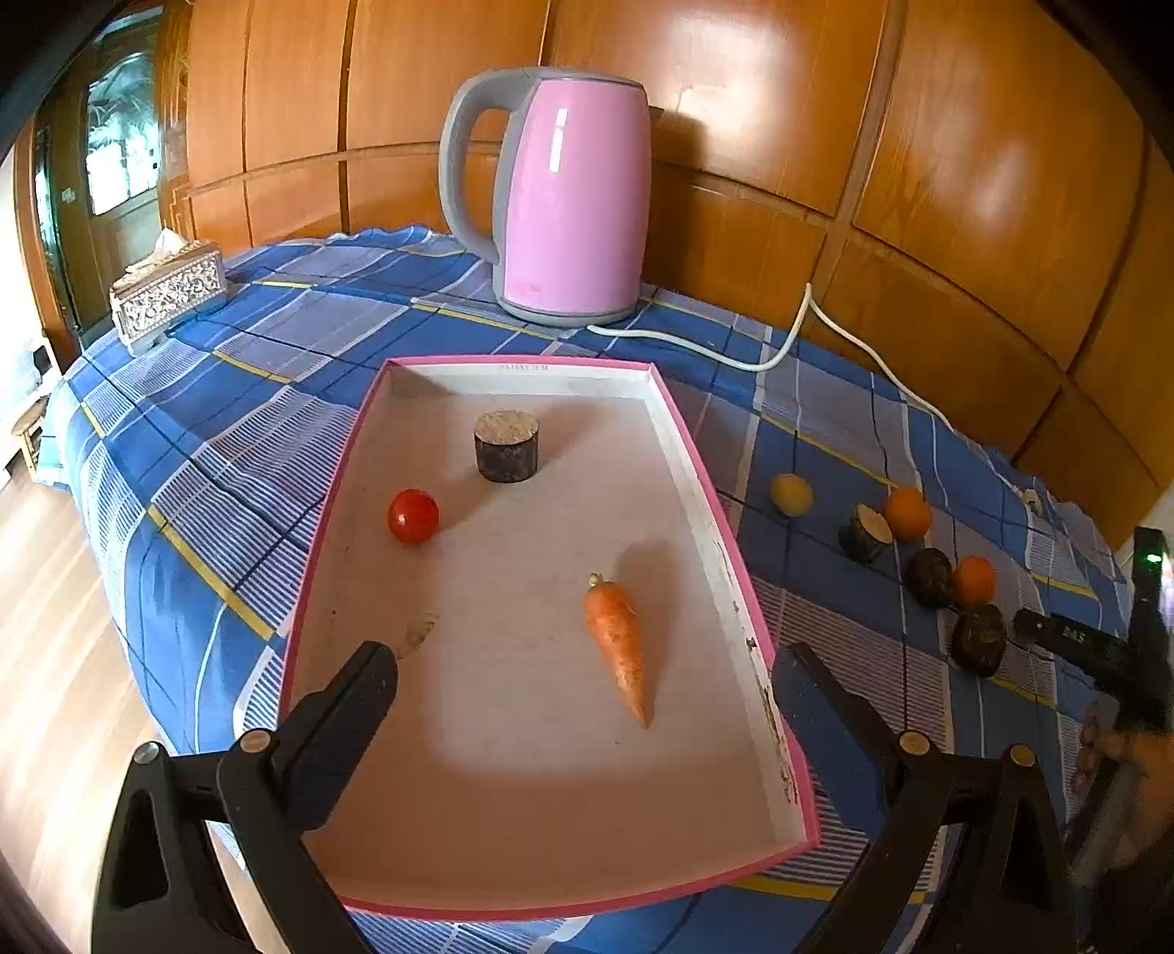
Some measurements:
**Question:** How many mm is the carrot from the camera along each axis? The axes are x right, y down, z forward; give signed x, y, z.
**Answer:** (14, 53, 171)

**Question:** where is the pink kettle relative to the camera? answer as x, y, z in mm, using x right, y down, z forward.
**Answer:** (-13, -249, 297)

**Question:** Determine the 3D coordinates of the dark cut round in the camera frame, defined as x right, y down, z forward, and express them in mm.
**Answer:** (-38, -33, 223)

